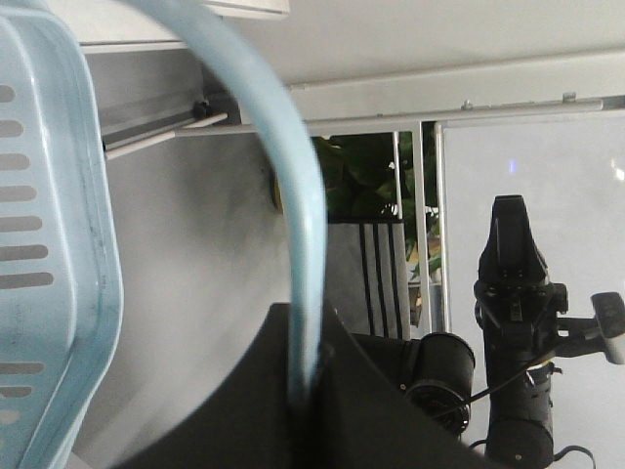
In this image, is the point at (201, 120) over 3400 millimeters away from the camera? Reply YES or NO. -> NO.
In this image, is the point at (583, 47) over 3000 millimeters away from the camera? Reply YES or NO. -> NO.
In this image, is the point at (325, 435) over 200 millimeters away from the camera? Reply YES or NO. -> NO.
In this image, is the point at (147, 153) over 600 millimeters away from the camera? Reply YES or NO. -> YES.
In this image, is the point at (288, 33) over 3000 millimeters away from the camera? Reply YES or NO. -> NO.
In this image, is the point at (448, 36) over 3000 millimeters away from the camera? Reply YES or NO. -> NO.
